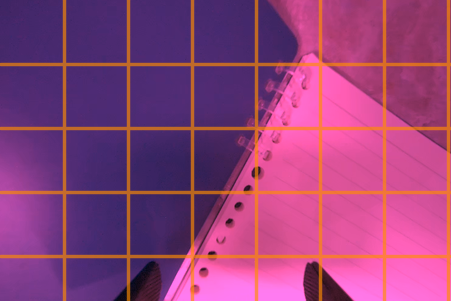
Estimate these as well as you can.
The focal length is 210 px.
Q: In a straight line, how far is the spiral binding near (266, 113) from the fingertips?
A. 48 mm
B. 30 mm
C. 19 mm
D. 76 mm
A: D
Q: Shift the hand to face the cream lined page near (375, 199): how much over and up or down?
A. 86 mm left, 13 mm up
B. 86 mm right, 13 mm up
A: B
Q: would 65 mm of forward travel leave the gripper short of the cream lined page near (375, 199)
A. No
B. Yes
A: A
